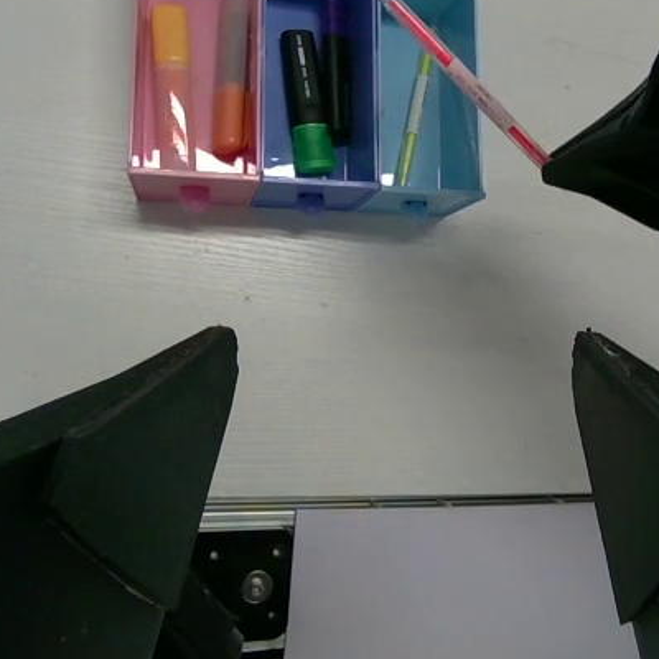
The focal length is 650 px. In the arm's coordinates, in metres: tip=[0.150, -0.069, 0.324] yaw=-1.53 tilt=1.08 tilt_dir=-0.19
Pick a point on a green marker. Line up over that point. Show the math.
Green marker: at (310, 134)
Where the gripper would land: (240, 362)
Gap right in the image ~ 0.039 m
Gap up in the image ~ 0.160 m
Image right, in the arm's axes = (cos(yaw), sin(yaw)) = (cos(-1.53), sin(-1.53)) = (0.041, -0.999)
Image up, in the arm's axes = (-sin(yaw), cos(yaw)) = (0.999, 0.041)
Move = gap right * image right + gap up * image up = 0.039 * (0.041, -0.999) + 0.160 * (0.999, 0.041) = (0.161, -0.032) m
Target = tip + move = (0.150, -0.069) + (0.161, -0.032) = (0.311, -0.101) m
Distance to move = sqrt(0.161**2 + (-0.032)**2) = 0.164 m
Lined up to begin with (within 0.02 m)? 0.164 >= 0.02, so no
